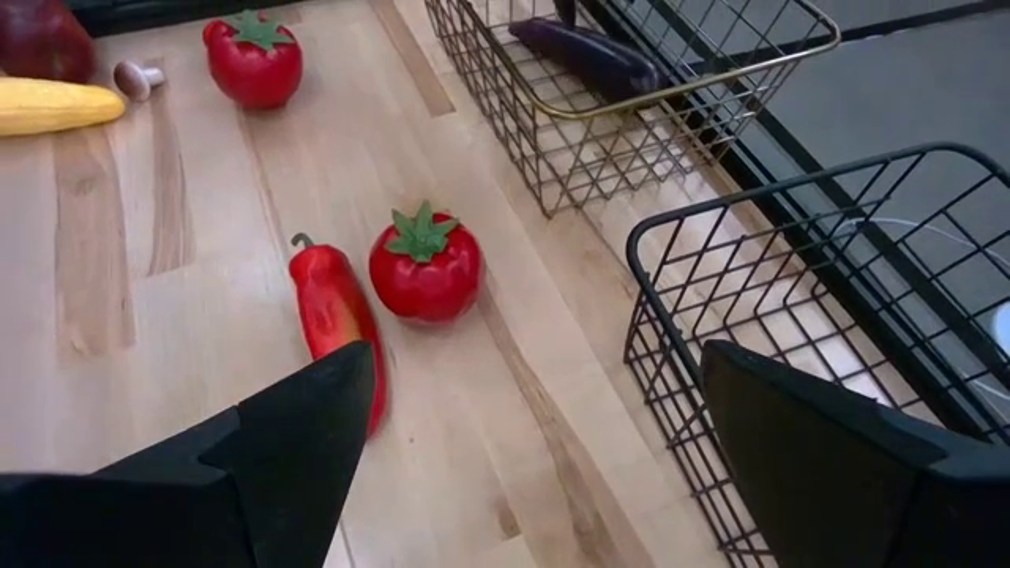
**To pick up the tomato, how wide is it across, in cm? Use a full sentence.**
The width across the tomato works out to 7 centimetres.

**How far away does the tomato sit from the point where this was shot, in cm? Use a full sentence.**
The tomato appears at a camera distance of 29 centimetres.

